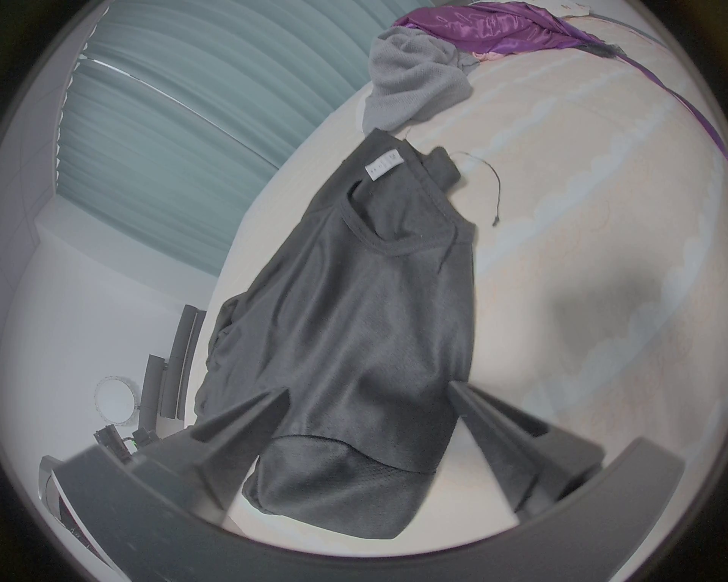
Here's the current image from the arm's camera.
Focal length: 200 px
What is the depth value of pixel <236, 353>? A rough figure will do. Tell me briefly. Pixel <236, 353> sits 237 mm from the camera.
So how far away from us is pixel <389, 385> in this picture? A rough figure will do. Tell me briefly. Pixel <389, 385> appears at a camera distance of 102 mm.
Report the point-to-point distance between pixel <492, 226> and pixel <498, 325>. A rough figure will do. Tell me briefly. The Euclidean distance from pixel <492, 226> to pixel <498, 325> measures 58 mm.
how far away is pixel <280, 208> from the camera in this shot
A rough figure will do. Tell me briefly. Pixel <280, 208> appears at a camera distance of 457 mm.
Distance from pixel <389, 385> to pixel <337, 265>? A rough figure will do. Tell me briefly. Pixel <337, 265> and pixel <389, 385> are 95 mm apart.
From the camera, how far is pixel <492, 226>? A rough figure will do. Tell me briefly. Relative to the camera, pixel <492, 226> sits at a depth of 100 mm.
Between pixel <213, 240> and pixel <498, 325>, which is nearer the lens? Tell me briefly. Of pixel <498, 325> and pixel <213, 240>, the lower depth value goes to pixel <498, 325>.
